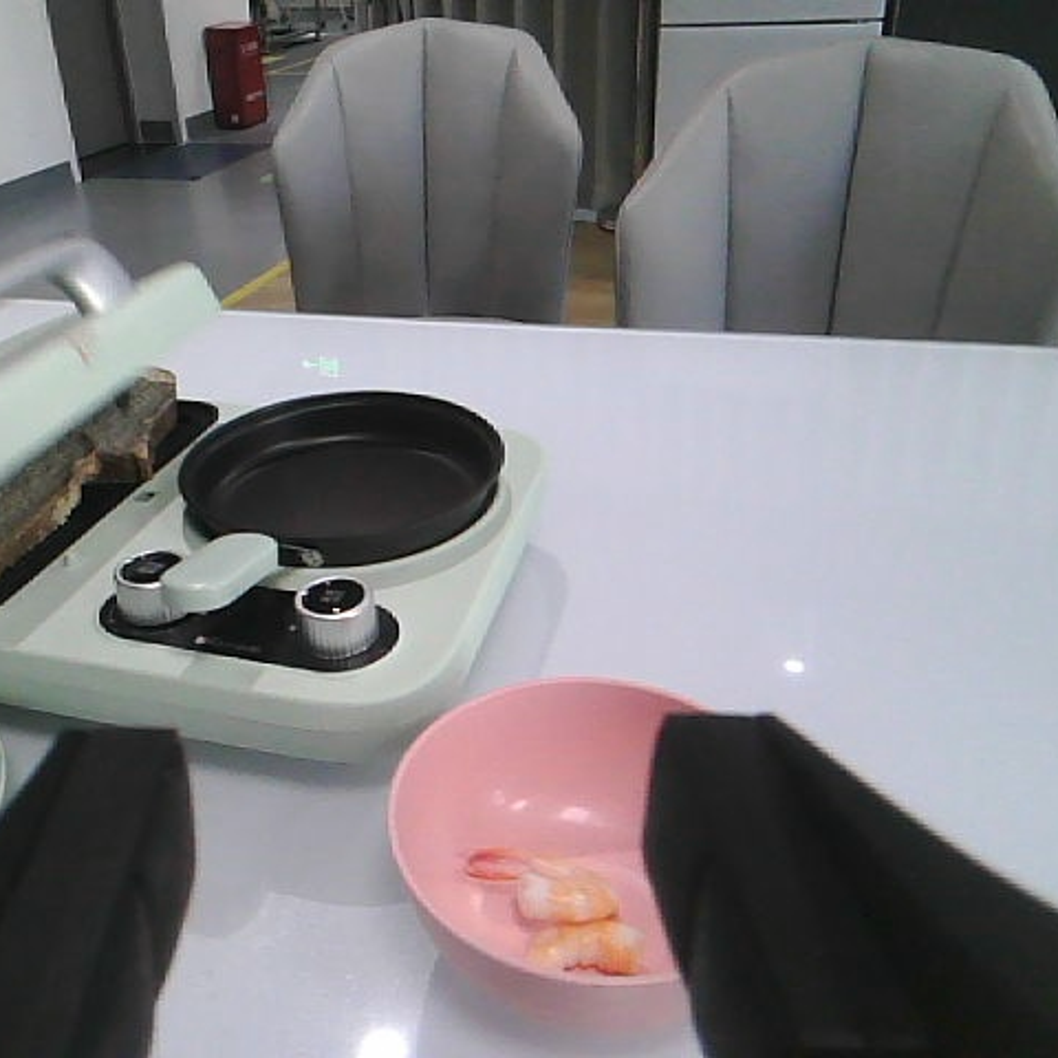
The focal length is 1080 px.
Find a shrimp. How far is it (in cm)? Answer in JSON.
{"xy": [558, 891], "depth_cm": 36.3}
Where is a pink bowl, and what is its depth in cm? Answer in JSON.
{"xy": [538, 765], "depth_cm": 40.4}
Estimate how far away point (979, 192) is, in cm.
113.7
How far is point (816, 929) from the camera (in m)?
0.073
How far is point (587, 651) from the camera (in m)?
0.524
